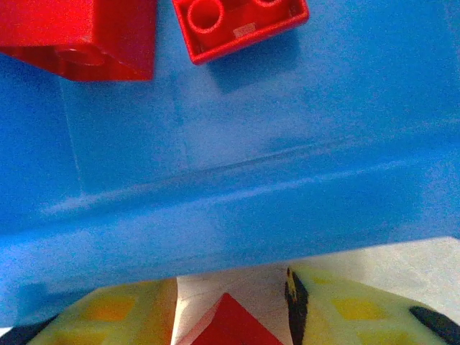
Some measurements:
1. To hold on to the red lego at column 80, row 39 for as long as possible while panning, which way should the camera go, right or left?
Left.
2. In a left-right flipped copy of this picture, which side would the smaller red block at column 218, row 28 be on relative to the red lego at column 80, row 39, right or left?
Left.
